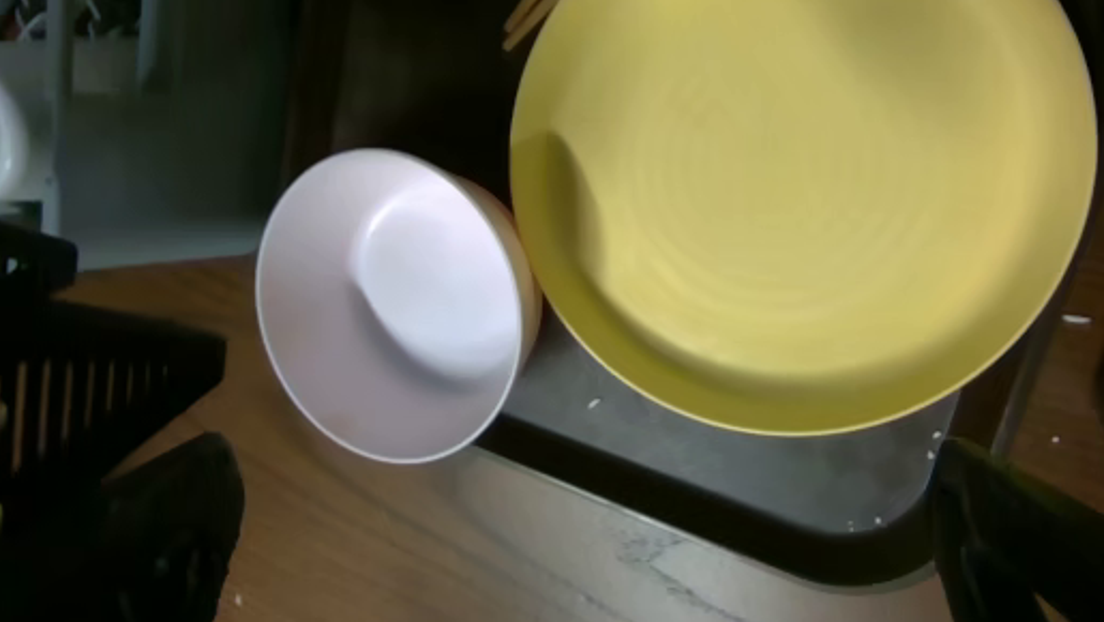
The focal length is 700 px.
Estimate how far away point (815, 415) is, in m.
0.240
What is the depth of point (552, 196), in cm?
27.0
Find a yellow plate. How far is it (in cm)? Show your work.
Pixel: (802, 140)
Endpoints: (513, 152), (1094, 152)
Size in the image = 1094 - 513 = 581 px
Physical size ≈ 18.5 cm
Depth = focal length · physical size / size in the image = 700 · 18.5 / 581 = 22.3 cm
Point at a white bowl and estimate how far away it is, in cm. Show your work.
Pixel: (397, 290)
Endpoints: (263, 243), (518, 370)
Size in the image = √((518 - 263)² + (370 - 243)²) = 285 px
Physical size ≈ 11.4 cm
Depth = focal length · physical size / size in the image = 700 · 11.4 / 285 = 28.0 cm
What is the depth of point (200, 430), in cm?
37.3
